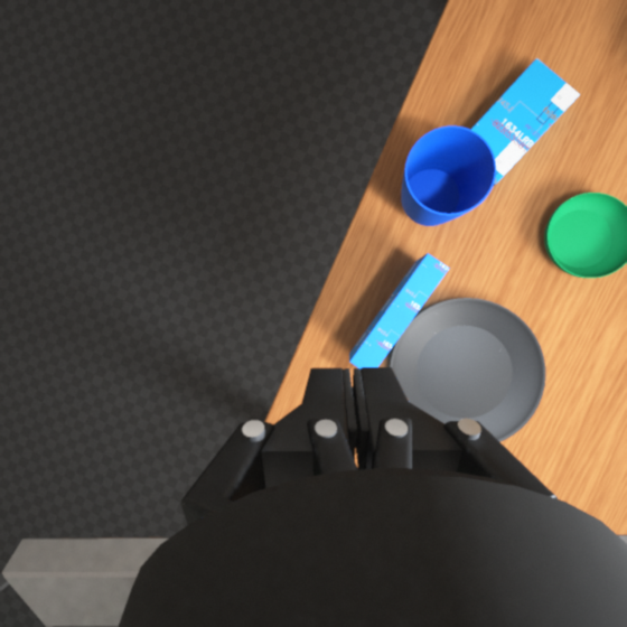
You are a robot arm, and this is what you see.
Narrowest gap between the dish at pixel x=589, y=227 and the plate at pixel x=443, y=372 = 8cm
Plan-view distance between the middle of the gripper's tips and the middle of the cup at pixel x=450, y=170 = 20cm
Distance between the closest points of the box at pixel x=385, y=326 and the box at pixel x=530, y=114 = 12cm
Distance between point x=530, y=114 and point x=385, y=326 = 31cm
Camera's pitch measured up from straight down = 5 degrees
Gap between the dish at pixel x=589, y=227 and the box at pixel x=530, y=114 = 8cm
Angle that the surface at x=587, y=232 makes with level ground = 0 degrees
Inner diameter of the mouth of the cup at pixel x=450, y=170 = 9cm
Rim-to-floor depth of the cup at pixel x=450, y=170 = 10cm
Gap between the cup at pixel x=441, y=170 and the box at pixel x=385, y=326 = 4cm
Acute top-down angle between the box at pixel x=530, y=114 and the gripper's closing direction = 47 degrees
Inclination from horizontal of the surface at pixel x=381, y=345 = 0 degrees
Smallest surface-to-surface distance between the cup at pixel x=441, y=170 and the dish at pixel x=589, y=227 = 10cm
